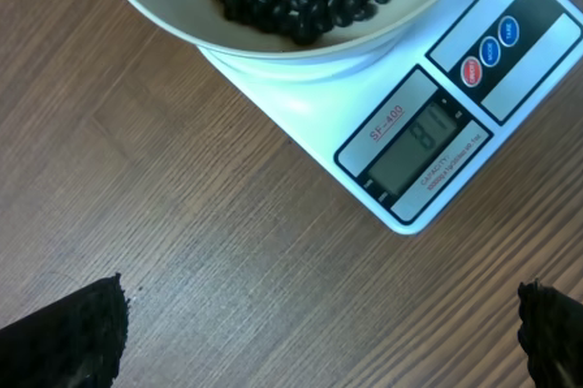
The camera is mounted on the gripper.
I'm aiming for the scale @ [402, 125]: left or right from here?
Right, as far as I can tell.
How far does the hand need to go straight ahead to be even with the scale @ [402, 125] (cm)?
The scale @ [402, 125] is 13.7 cm ahead.
